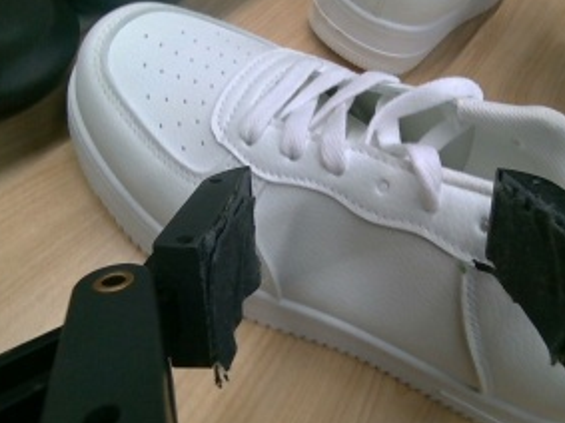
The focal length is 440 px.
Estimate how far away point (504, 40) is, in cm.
34.6
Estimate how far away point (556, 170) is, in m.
0.150
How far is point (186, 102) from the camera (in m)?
0.160
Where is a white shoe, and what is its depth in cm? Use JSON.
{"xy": [372, 152], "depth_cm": 13.9}
